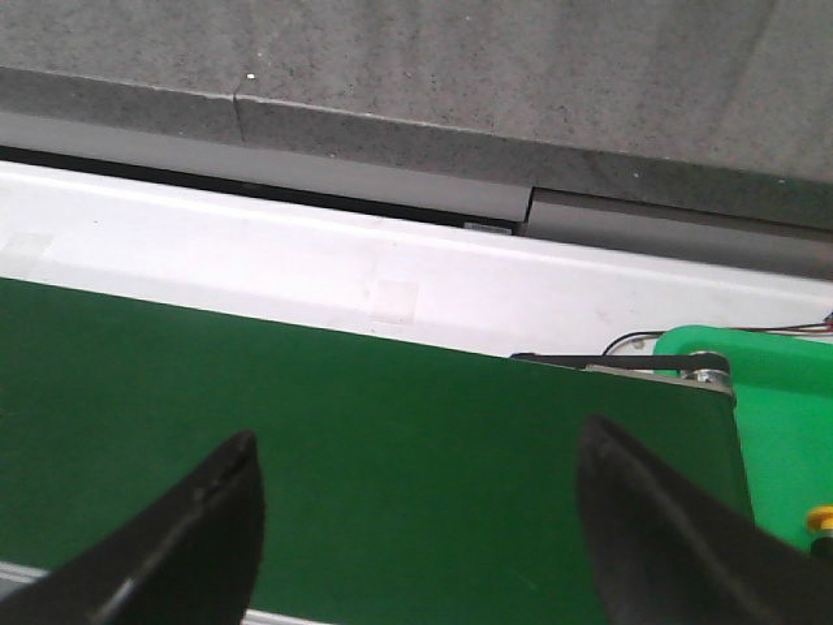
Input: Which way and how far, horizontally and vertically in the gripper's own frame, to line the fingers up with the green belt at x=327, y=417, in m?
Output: 0.046 m to the left, 0.095 m down
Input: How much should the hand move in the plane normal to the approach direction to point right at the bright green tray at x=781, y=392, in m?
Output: 0.233 m to the right, 0.133 m down
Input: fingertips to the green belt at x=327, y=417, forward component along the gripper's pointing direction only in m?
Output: about 0.177 m
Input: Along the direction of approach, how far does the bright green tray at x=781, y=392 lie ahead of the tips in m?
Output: about 0.273 m
